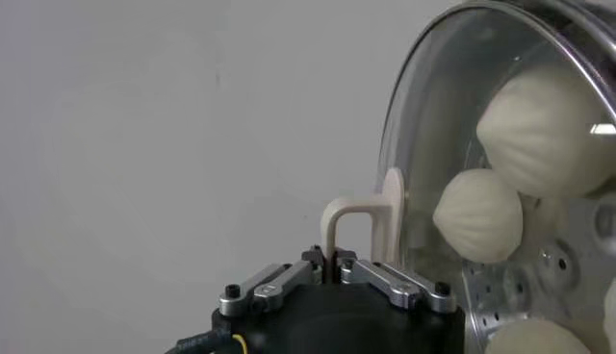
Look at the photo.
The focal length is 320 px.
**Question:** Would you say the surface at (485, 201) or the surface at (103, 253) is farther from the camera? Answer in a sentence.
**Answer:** The more distant is the surface at (103, 253).

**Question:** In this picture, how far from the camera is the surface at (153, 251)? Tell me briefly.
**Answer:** Maybe 21.9 inches.

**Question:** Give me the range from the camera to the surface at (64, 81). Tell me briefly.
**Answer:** Looks like 20.2 inches.

